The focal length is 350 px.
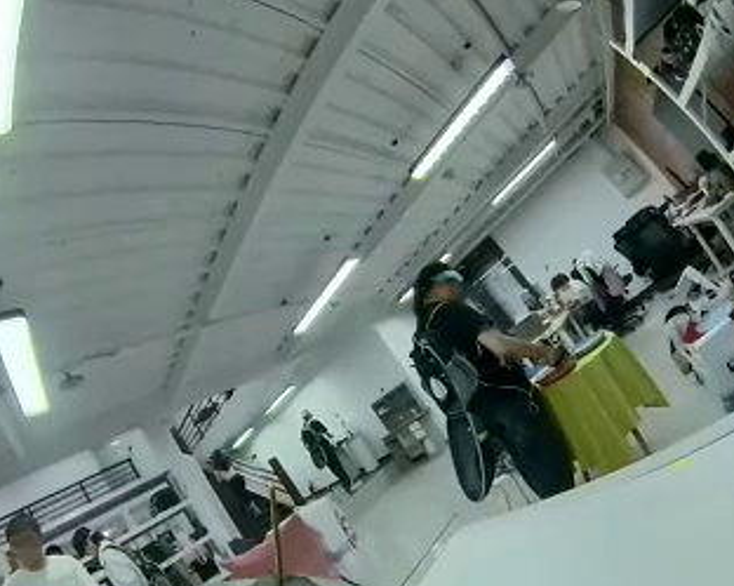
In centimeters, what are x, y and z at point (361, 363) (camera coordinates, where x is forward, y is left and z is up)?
(507.8, 6.7, -99.1)

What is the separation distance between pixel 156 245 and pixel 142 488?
2.663 metres

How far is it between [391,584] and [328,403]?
123.42 inches

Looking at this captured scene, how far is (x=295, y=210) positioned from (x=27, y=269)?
2240 mm

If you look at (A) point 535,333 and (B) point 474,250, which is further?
(B) point 474,250

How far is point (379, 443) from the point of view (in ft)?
15.432

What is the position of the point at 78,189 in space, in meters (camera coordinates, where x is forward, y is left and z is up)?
(1.646, 1.531, 0.691)

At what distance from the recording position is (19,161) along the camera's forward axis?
1.277 m

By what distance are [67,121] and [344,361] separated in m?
4.390

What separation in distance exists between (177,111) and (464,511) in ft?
11.549

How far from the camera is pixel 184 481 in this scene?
133.53 inches

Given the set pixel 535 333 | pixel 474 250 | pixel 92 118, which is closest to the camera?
pixel 92 118

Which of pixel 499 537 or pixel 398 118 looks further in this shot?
pixel 398 118

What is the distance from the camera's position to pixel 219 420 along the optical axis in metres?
4.542

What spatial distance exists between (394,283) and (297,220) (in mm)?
2563

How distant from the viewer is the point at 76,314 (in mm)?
2191

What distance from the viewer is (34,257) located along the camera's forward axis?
164.0 centimetres

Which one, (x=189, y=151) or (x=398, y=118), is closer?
(x=189, y=151)

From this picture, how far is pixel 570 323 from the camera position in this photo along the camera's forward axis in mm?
4676

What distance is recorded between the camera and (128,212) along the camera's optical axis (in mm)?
2030

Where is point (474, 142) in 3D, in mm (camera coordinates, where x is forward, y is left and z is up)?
(4403, -1283, 1807)

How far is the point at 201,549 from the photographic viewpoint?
2.852 metres

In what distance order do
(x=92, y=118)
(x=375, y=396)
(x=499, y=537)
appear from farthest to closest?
(x=375, y=396) → (x=92, y=118) → (x=499, y=537)
